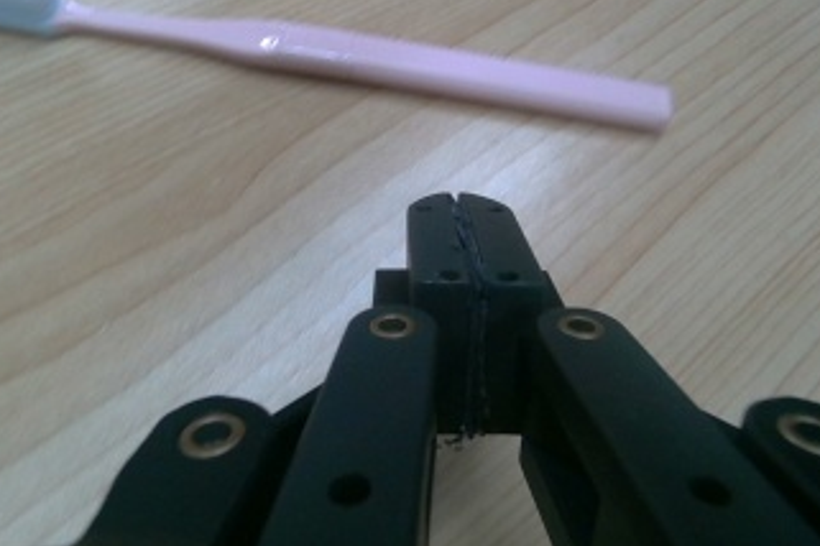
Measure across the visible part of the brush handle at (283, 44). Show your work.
Physical size ≈ 16.4 cm
Edges: (64, 8), (671, 109)
Apparent size = sqrt((671 - 64)^2 + (109 - 8)^2) = 615 px
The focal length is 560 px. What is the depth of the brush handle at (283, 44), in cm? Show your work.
Distance from the camera = focal length * physical size / apparent size = 560 * 16.4 / 615 = 14.9 cm
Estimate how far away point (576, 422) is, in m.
0.064
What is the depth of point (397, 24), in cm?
15.6
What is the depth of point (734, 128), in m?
0.156
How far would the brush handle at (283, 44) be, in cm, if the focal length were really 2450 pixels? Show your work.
Distance from the camera = focal length * physical size / apparent size = 2450 * 16.4 / 615 = 65.3 cm
